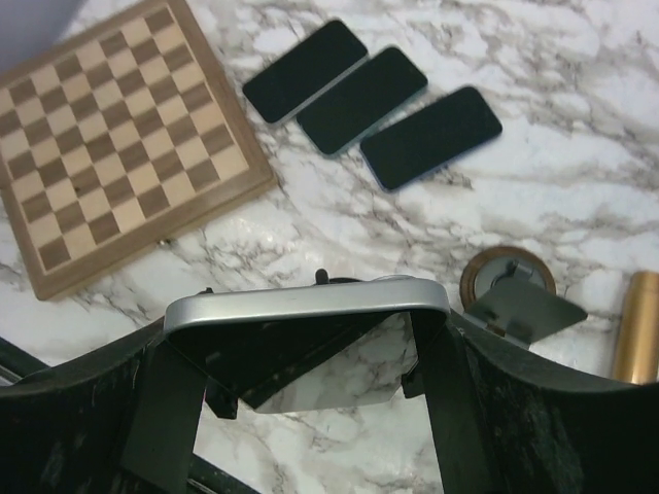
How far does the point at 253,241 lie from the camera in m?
0.45

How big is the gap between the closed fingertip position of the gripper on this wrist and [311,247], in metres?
0.29

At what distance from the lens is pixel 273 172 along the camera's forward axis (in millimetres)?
438

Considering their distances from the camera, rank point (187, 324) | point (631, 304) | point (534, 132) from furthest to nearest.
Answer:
point (534, 132) → point (631, 304) → point (187, 324)

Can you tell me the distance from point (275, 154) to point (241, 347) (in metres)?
0.38

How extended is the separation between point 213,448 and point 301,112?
1.220 feet

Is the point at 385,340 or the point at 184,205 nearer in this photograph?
the point at 385,340

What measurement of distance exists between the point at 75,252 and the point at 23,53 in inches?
11.90

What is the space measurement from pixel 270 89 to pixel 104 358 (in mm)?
437

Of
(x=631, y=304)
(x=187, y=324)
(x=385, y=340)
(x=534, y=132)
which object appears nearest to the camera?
(x=187, y=324)

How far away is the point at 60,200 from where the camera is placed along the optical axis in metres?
0.45

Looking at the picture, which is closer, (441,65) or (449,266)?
(449,266)

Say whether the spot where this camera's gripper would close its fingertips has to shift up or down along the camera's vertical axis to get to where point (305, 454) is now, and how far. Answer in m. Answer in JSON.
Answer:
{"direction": "down", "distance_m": 0.185}

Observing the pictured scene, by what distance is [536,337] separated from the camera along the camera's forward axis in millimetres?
361

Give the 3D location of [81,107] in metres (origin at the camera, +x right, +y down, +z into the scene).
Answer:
(-0.293, -0.166, 0.467)

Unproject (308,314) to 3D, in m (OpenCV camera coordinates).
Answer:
(-0.005, 0.015, 0.092)

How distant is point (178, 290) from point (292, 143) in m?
0.21

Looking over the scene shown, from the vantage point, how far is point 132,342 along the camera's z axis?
0.10 meters

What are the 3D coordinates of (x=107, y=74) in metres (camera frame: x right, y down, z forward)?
(-0.266, -0.206, 0.473)

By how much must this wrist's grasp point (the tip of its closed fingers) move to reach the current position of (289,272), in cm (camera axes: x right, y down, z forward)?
(-3.9, 0.5, 28.7)

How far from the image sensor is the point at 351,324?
0.10 meters

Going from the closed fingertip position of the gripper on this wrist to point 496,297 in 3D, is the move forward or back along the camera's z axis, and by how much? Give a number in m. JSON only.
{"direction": "forward", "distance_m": 0.191}

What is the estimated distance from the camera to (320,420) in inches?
15.96

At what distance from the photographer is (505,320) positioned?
0.36m

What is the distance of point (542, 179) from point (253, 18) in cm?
39.2

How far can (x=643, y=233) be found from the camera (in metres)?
0.41

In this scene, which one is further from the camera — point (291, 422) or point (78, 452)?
point (291, 422)
